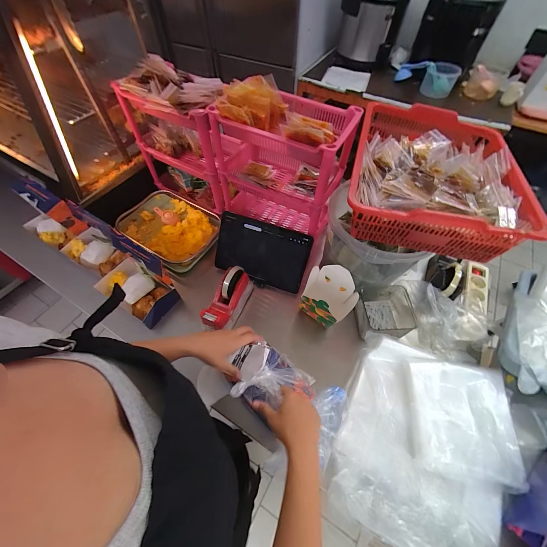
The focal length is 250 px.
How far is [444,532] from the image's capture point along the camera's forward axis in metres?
0.372

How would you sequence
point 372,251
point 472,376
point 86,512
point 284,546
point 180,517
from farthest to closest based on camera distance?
point 472,376 → point 372,251 → point 284,546 → point 180,517 → point 86,512

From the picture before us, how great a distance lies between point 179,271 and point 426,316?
693 mm

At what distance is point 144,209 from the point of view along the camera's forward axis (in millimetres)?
863

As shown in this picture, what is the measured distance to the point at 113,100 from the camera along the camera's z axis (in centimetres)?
78.3

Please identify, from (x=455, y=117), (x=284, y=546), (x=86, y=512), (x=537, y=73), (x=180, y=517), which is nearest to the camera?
(x=86, y=512)

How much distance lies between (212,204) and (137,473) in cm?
76.7

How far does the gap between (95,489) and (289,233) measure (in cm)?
54.9

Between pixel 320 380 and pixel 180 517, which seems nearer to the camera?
pixel 180 517

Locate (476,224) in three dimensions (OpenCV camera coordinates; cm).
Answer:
(32.0, -7.7, 39.0)

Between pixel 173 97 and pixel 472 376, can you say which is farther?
pixel 173 97

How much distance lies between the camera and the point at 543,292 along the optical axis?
60.2 cm

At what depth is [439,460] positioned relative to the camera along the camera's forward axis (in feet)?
1.526

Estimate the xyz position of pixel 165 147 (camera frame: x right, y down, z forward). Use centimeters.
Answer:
(-34.4, -40.1, 79.0)

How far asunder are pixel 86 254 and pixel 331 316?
712mm

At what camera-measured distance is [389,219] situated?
433 millimetres

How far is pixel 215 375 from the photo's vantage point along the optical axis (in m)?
0.528

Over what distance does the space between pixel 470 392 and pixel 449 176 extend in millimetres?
457

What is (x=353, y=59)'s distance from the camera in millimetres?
1712

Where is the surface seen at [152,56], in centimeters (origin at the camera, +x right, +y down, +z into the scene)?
(-33.3, -59.8, 68.3)

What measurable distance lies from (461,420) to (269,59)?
96.65 inches

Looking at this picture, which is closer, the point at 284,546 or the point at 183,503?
the point at 183,503

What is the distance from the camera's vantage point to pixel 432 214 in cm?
39.9
